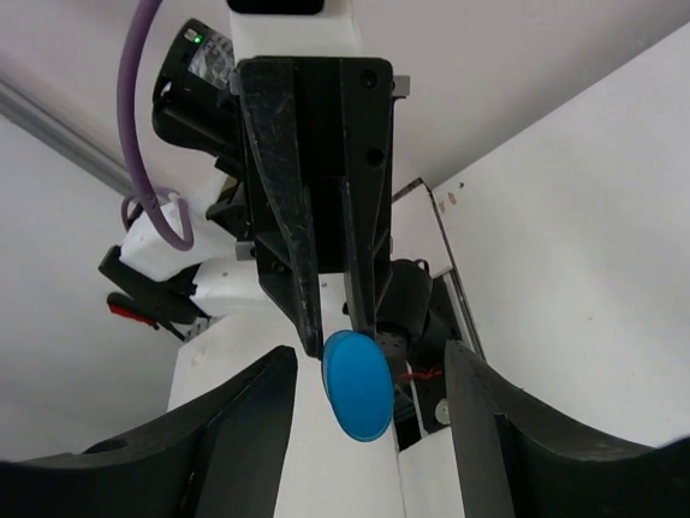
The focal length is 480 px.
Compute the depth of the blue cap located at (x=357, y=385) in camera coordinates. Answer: about 0.117 meters
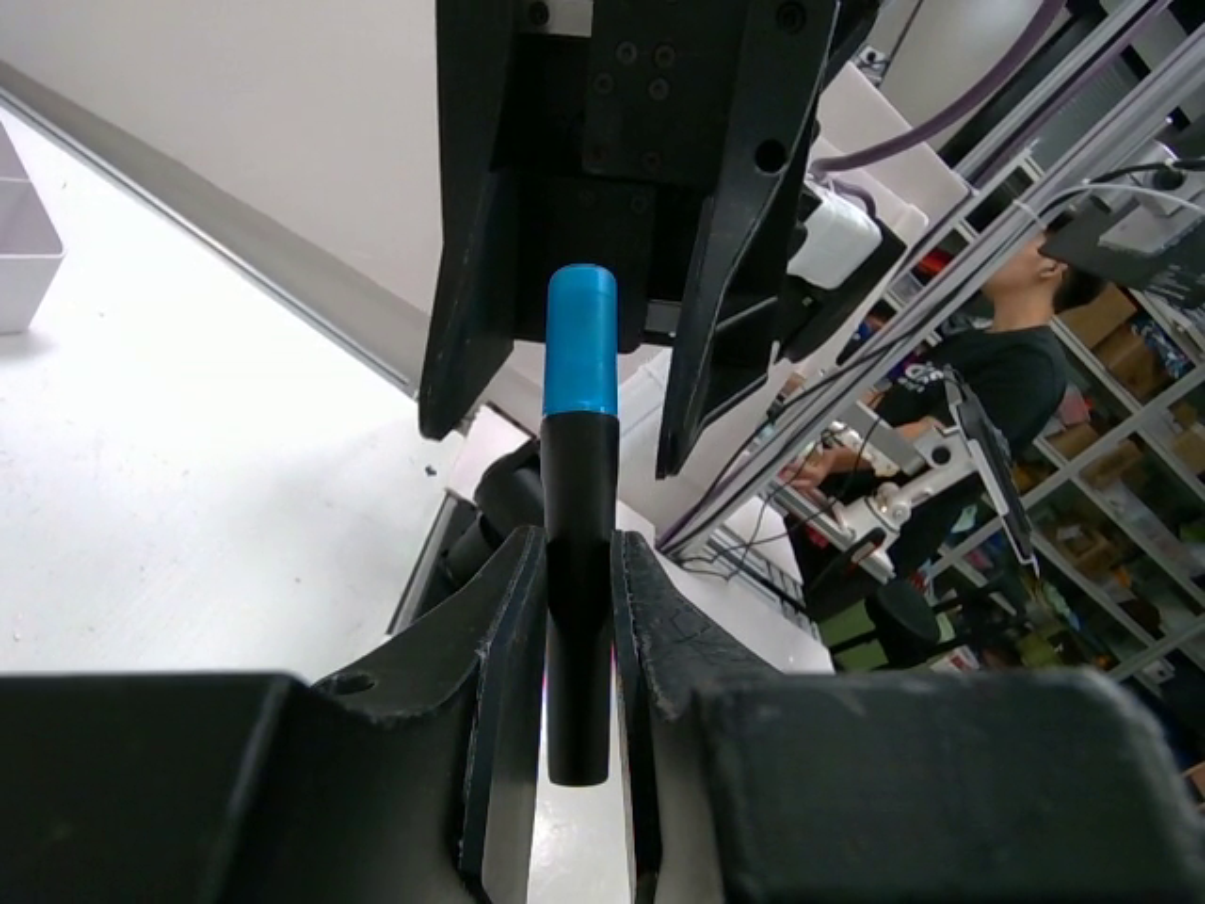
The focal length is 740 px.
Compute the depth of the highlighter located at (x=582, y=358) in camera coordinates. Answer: about 0.149 meters
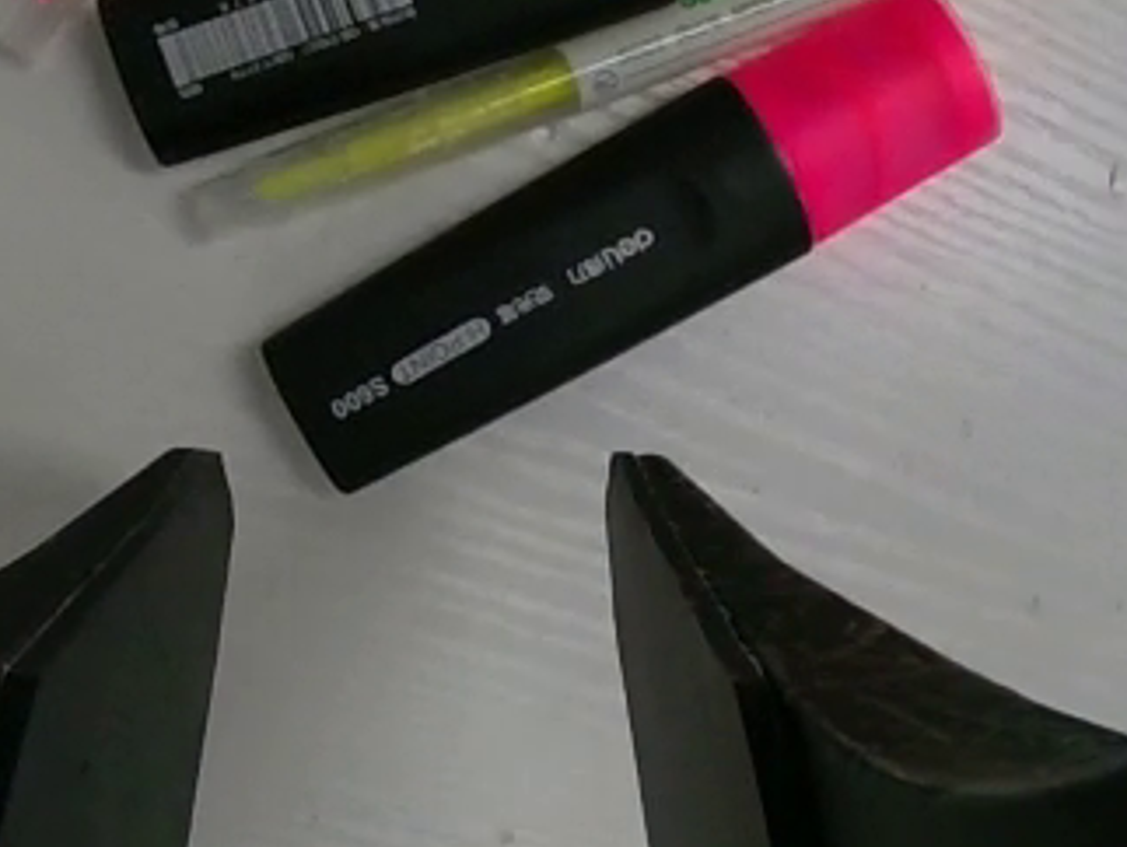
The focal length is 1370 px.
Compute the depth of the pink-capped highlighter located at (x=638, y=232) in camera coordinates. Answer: about 0.180 meters
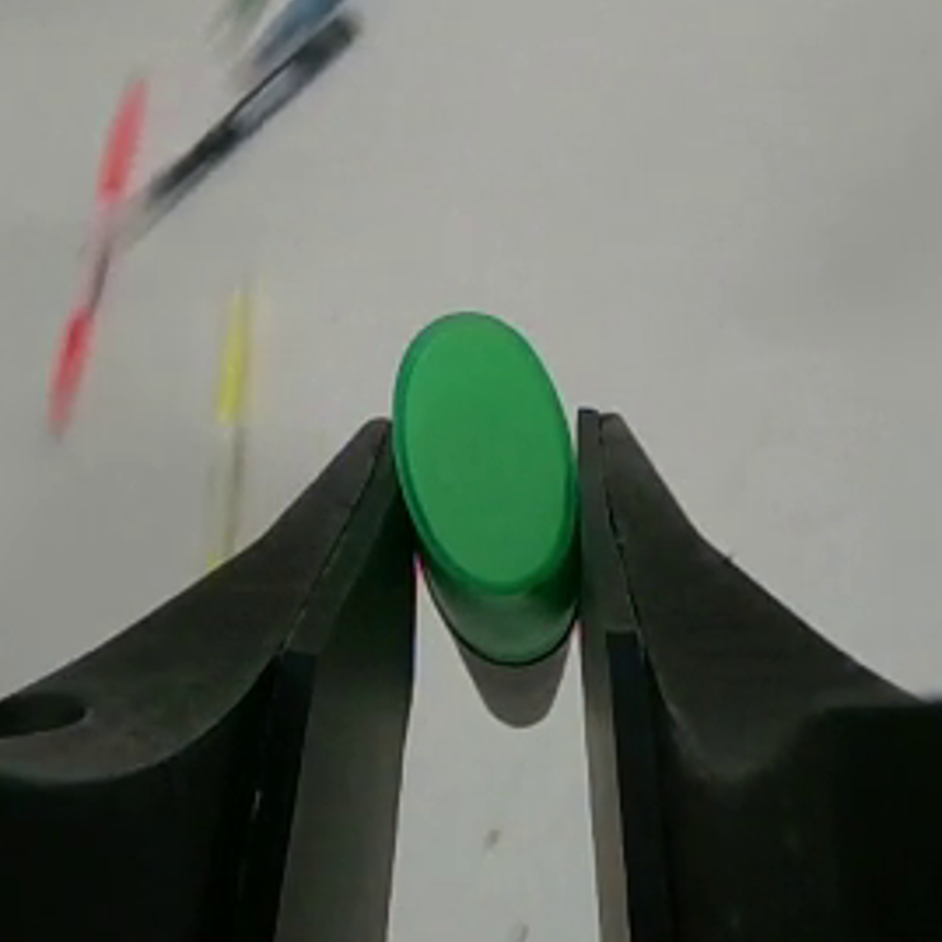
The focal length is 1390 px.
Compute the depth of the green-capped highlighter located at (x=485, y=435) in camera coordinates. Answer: about 0.124 meters
